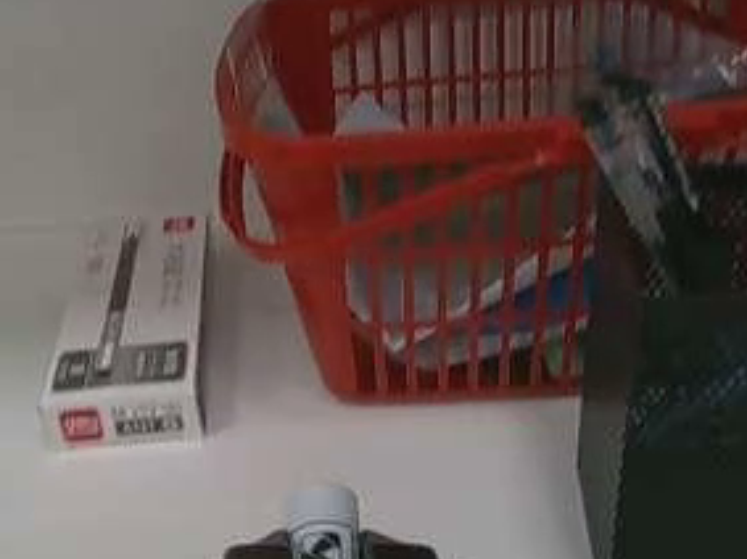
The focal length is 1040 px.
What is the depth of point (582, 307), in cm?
35.3
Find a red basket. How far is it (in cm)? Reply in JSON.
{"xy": [431, 243], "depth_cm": 33.2}
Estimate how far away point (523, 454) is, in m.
0.353
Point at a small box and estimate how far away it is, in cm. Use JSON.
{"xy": [120, 386], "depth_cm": 37.2}
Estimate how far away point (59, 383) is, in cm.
37.8
